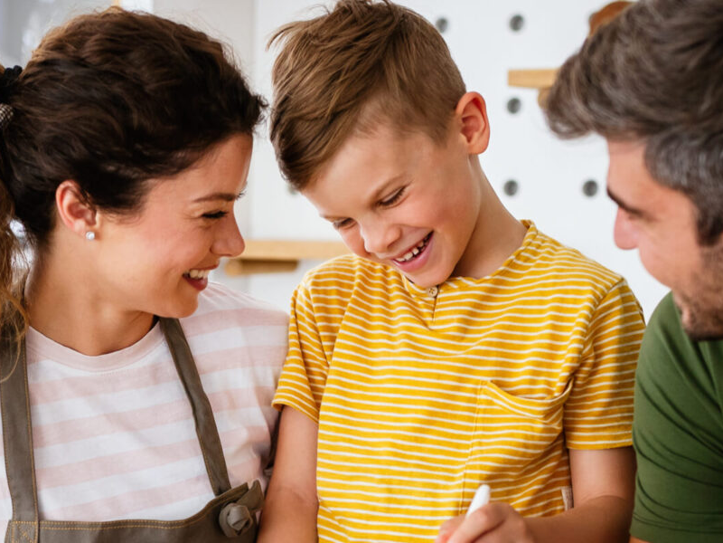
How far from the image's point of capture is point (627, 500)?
129 centimetres

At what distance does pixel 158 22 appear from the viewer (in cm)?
131

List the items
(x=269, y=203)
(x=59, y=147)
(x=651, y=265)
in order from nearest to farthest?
(x=651, y=265), (x=59, y=147), (x=269, y=203)

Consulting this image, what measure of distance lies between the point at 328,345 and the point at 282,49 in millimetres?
330

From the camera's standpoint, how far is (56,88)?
4.18 ft

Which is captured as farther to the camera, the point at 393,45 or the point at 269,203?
the point at 269,203

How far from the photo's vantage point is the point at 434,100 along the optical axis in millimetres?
1274

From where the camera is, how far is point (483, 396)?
50.0 inches

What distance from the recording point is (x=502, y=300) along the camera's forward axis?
131 centimetres

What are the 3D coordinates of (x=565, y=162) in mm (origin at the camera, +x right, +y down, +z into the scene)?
(394, -210, 2409)

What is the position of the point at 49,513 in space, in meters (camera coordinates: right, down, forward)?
(-0.33, 0.25, 1.32)

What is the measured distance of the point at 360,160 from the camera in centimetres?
122

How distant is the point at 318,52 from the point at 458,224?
224mm

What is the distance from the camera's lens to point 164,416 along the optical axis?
140 centimetres

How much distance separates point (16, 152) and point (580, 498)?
68 centimetres

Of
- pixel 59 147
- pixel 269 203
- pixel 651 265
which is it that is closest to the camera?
pixel 651 265

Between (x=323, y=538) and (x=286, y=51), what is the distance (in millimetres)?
521

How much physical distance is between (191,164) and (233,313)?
0.83 feet

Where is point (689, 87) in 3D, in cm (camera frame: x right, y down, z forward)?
(25, -14, 96)

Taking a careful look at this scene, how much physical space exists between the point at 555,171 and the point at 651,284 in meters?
0.30

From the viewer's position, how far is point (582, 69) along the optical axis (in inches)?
41.5

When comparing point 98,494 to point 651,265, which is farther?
point 98,494
